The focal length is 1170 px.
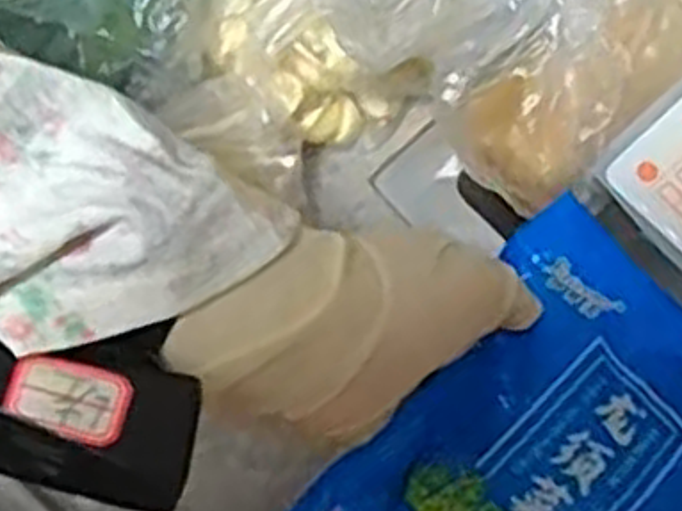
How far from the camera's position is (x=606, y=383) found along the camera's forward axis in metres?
0.417

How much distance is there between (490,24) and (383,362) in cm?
13.0

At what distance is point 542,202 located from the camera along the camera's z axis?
1.405 feet

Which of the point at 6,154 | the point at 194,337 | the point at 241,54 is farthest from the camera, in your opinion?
the point at 241,54

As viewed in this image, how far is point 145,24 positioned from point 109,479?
0.663 ft

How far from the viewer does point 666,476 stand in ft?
1.352

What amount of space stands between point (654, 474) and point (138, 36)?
0.814ft

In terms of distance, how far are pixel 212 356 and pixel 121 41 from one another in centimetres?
16.2

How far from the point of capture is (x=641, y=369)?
0.422m

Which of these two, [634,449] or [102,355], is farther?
[634,449]

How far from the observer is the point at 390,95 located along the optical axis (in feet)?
1.538

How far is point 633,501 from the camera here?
406mm

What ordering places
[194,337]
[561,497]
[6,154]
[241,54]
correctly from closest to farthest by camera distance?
[6,154] < [194,337] < [561,497] < [241,54]

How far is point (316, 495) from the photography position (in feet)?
1.281

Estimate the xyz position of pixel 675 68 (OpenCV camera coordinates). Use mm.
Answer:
(129, -72, 445)

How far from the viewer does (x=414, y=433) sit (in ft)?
1.346

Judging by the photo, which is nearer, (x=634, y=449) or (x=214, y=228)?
(x=214, y=228)

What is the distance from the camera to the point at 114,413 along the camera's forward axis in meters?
0.294

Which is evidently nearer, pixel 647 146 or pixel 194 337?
pixel 194 337

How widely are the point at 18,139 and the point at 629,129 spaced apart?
23.9cm

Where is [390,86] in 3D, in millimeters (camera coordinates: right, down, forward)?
(20, -67, 464)

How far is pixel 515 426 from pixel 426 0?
15.2 centimetres

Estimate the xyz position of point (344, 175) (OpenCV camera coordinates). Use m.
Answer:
(0.002, -0.033, 0.490)
